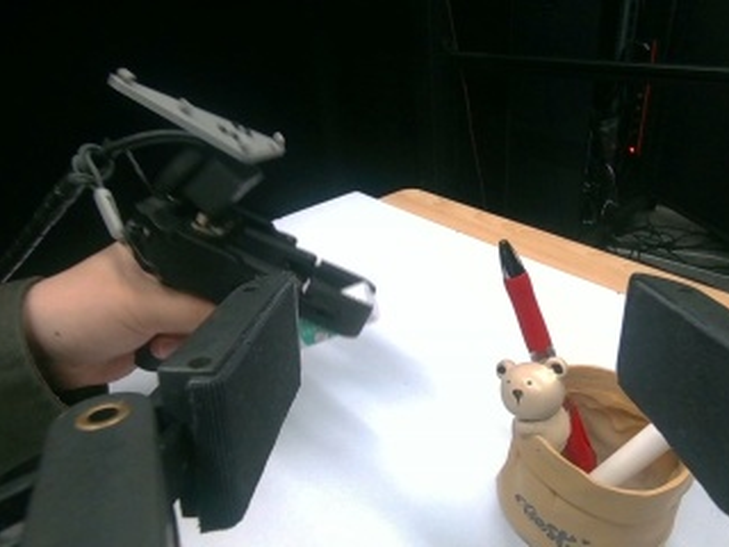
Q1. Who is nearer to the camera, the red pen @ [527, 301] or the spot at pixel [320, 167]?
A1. the red pen @ [527, 301]

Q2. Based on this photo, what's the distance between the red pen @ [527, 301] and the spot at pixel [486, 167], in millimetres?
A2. 1447 millimetres

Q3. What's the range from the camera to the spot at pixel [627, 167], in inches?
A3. 77.8 inches

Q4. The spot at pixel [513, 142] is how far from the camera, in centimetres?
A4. 151.6 centimetres

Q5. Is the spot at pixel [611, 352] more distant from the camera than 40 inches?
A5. no

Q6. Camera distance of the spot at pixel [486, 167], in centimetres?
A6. 157.7 centimetres

